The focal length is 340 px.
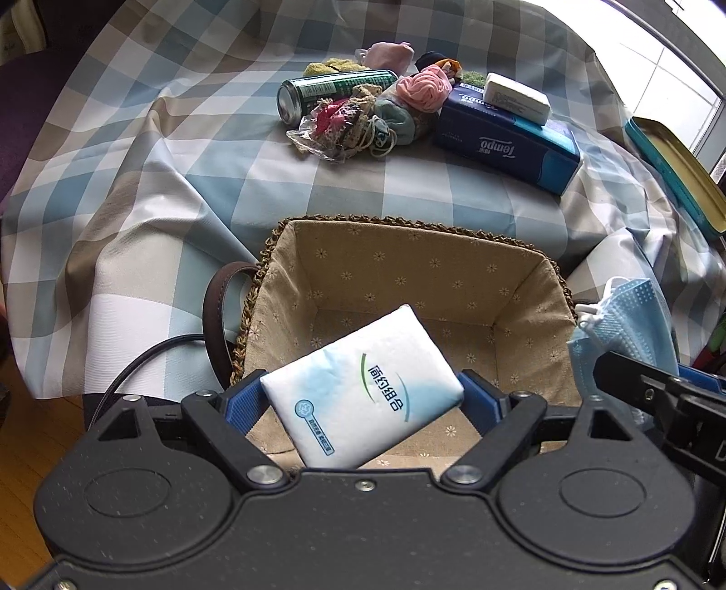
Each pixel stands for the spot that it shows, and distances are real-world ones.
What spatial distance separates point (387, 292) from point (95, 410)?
238mm

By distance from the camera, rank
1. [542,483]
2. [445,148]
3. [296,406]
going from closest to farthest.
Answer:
[542,483] < [296,406] < [445,148]

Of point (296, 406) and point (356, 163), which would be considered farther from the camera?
point (356, 163)

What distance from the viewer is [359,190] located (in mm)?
281

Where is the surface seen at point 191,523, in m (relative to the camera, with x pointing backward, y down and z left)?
(-0.042, 0.038, 0.030)

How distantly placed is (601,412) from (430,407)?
0.062 meters

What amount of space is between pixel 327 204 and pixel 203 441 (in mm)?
230

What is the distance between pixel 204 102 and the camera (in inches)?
13.90

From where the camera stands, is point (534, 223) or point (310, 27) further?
point (310, 27)

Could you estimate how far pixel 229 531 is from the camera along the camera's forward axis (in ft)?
0.140

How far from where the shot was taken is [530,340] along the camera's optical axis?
26.8cm

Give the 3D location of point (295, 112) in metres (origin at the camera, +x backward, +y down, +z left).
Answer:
(-0.304, -0.186, 0.072)

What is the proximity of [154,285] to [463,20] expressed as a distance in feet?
2.252

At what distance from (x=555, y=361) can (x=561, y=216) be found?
16.2cm

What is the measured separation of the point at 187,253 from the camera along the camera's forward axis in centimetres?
21.0

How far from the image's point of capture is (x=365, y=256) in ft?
0.864

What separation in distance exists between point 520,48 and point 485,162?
0.448 meters

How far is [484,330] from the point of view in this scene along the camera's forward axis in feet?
1.046

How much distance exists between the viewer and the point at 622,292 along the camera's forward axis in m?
0.126

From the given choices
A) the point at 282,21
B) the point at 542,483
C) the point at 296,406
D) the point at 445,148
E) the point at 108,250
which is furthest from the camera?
the point at 282,21

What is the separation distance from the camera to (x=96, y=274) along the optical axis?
15.8 cm

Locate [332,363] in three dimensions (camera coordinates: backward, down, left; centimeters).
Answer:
(-12.5, 2.5, 1.3)

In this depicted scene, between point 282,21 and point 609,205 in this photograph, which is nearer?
point 609,205
